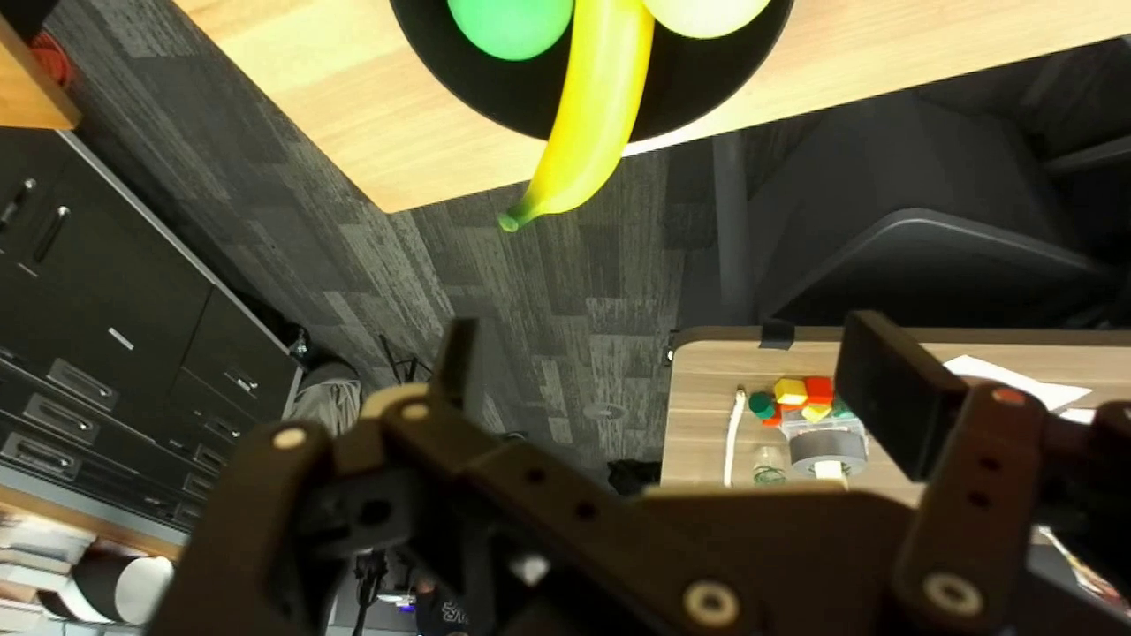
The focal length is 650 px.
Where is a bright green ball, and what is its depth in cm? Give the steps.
Position in the image: (512, 27)
Edge pixels: (461, 30), (565, 30)
Size in pixels = 565 - 461 = 104 px
Physical size: about 4.8 cm
Distance from the camera = focal length * physical size / size in pixels = 650 * 4.8 / 104 = 30.0 cm
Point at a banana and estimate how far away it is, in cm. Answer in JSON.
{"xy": [575, 142], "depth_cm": 30.9}
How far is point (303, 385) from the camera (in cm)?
260.7
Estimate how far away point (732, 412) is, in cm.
120.0
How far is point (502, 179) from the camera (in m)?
0.465
